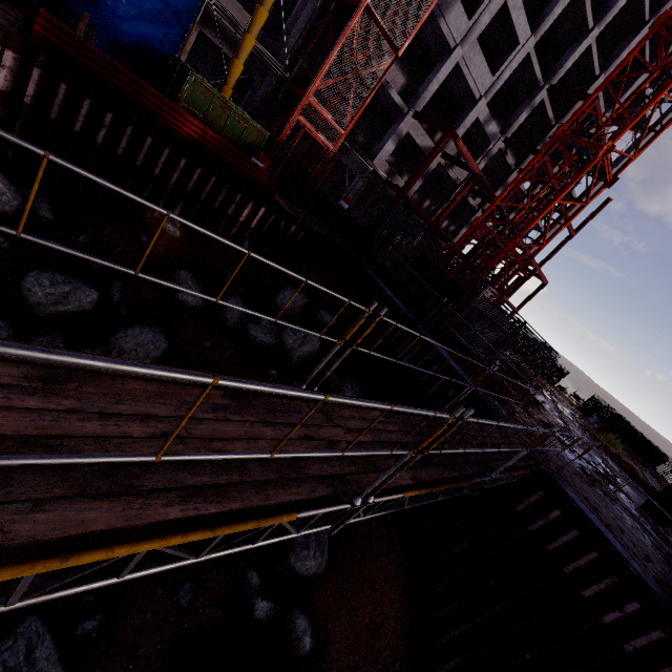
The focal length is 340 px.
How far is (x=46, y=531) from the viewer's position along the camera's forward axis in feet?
5.42

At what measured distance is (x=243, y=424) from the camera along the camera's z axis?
300cm

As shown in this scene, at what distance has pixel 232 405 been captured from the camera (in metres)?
3.11

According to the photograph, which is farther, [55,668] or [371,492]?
[55,668]

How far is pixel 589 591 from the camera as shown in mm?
7652

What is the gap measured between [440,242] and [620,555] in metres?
26.2

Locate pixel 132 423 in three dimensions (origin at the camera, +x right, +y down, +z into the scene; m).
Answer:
(-1.42, 0.61, 2.34)

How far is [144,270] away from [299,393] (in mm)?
10884

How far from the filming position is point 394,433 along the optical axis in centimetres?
480

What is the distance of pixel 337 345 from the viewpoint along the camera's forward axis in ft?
12.9

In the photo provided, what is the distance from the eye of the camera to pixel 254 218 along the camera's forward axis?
1265cm

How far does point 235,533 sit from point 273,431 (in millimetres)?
6522

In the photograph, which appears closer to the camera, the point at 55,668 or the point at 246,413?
the point at 246,413

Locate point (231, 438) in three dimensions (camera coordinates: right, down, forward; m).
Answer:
(-0.87, 0.86, 2.81)

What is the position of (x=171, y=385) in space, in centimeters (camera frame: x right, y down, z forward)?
(-140, 42, 286)

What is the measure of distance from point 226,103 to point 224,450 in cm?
1431

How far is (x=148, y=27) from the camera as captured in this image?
12289 millimetres

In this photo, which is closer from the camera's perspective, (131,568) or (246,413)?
(131,568)

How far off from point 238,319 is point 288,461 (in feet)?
29.6

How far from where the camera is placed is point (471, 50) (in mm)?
19922

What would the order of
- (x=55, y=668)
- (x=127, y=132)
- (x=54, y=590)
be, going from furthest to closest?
(x=127, y=132), (x=55, y=668), (x=54, y=590)

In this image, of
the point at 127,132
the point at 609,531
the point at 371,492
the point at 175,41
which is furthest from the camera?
the point at 175,41

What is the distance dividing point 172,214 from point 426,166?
66.0 ft
